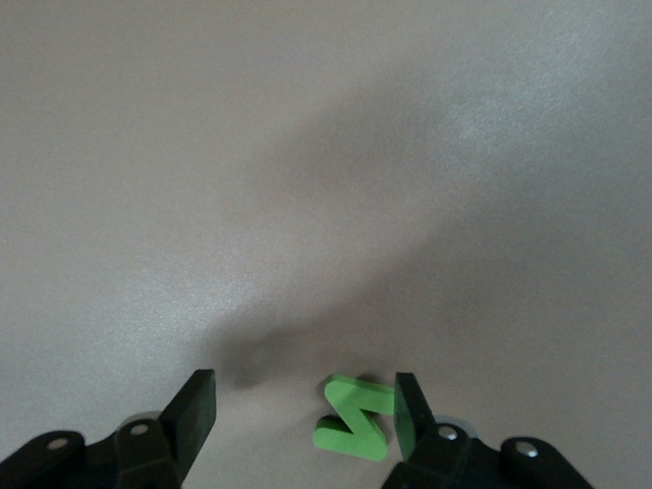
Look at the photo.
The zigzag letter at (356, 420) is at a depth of 16.5 centimetres.
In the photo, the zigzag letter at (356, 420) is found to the right of the gripper.
